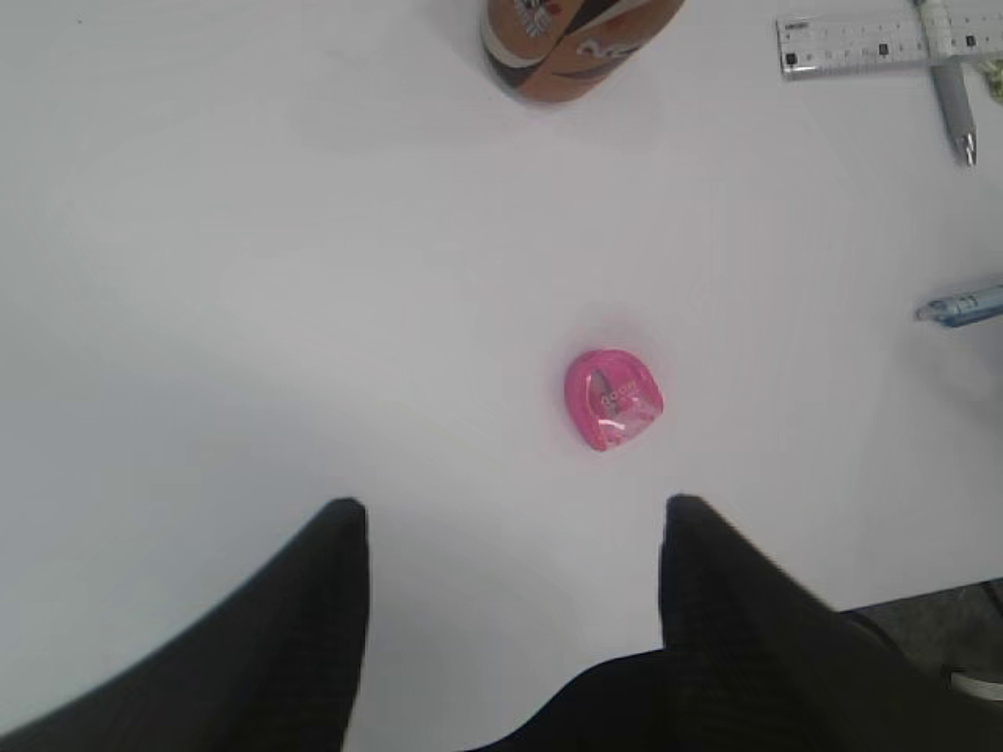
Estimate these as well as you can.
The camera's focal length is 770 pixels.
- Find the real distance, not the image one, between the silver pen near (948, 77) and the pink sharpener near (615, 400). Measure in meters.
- 0.246 m
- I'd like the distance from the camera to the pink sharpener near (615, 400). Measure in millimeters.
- 324 mm
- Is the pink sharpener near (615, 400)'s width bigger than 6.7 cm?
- Nope
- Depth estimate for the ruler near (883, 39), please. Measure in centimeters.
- 38.0 cm
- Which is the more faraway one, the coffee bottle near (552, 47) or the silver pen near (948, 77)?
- The silver pen
